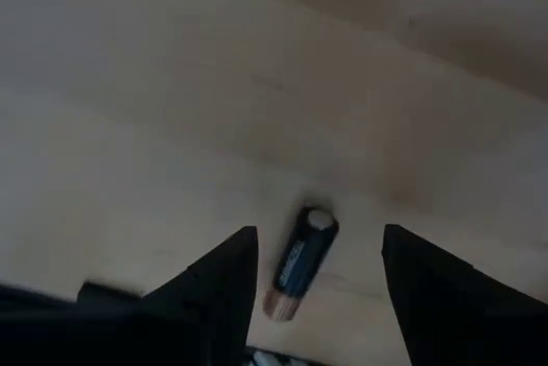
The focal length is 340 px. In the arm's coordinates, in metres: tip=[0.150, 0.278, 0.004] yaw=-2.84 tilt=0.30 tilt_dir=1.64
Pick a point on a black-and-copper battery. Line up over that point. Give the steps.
Black-and-copper battery: pixel (304, 262)
Going straight down, the gripper lands at: (318, 230)
Error right in the image: about -0.004 m
Error up in the image: about -0.013 m
Image right, in the arm's axes = (cos(yaw), sin(yaw)) = (cos(-2.84), sin(-2.84)) = (-0.955, -0.297)
Image up, in the arm's axes = (-sin(yaw), cos(yaw)) = (0.297, -0.955)
Move = error right * image right + error up * image up = -0.004 * (-0.955, -0.297) + (-0.013) * (0.297, -0.955) = (0.000, 0.014) m
Target = tip + move = (0.150, 0.278) + (0.000, 0.014) = (0.150, 0.292) m
Length of the move = sqrt(0.000^2 + 0.014^2) = 0.014 m
Lined up to begin with (within 0.02 m)? 0.014 < 0.02, so yes
